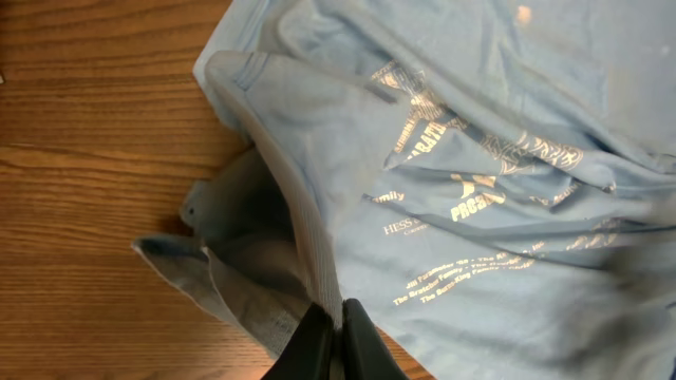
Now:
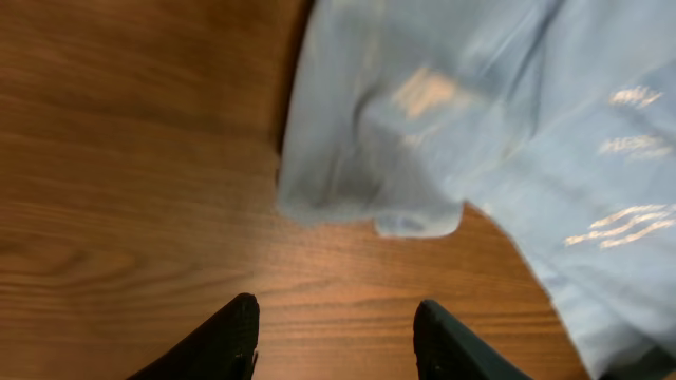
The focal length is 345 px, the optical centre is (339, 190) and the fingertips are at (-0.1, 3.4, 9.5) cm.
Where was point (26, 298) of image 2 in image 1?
out of view
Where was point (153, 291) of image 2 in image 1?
out of view
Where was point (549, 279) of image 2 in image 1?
[400, 337]
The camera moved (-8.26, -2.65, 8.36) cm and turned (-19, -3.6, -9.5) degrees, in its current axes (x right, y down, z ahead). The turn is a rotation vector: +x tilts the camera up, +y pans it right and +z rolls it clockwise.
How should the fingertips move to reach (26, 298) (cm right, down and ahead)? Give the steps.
In image 1: out of view, so can't triangulate
Depth ≈ 20.3 cm
Right of the camera ≈ -18.7 cm
Down from the camera ≈ 6.4 cm
Offset = (right, down, depth) − fingertips = (-18.7, 6.4, 20.3) − (-0.1, 3.4, 9.5) = (-18.6, 3.0, 10.8) cm
Is that point where the fingertips would close? no
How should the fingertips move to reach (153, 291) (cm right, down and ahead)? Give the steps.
In image 1: out of view, so can't triangulate
Depth ≈ 20.9 cm
Right of the camera ≈ -11.4 cm
Down from the camera ≈ 6.2 cm
Offset = (right, down, depth) − fingertips = (-11.4, 6.2, 20.9) − (-0.1, 3.4, 9.5) = (-11.3, 2.8, 11.4) cm
Is that point where the fingertips would close? no
